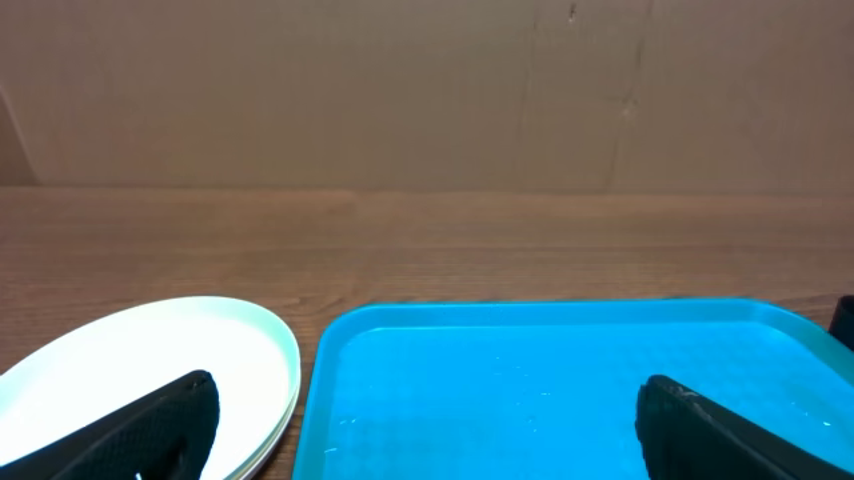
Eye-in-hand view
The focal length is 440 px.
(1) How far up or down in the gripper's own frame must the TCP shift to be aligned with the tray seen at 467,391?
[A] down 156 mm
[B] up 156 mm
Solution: A
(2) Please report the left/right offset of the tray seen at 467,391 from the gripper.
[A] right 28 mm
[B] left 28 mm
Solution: A
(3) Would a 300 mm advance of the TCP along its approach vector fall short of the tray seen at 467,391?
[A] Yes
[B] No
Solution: B
